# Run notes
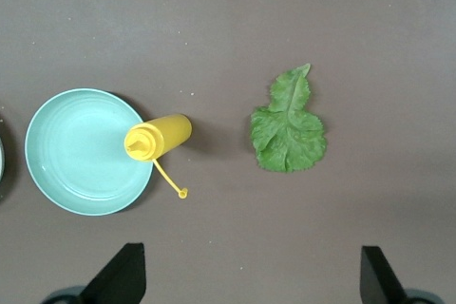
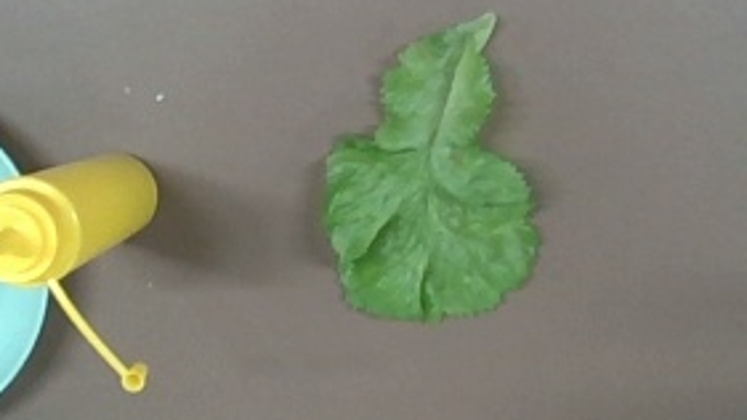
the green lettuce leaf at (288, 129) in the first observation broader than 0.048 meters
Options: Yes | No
Yes
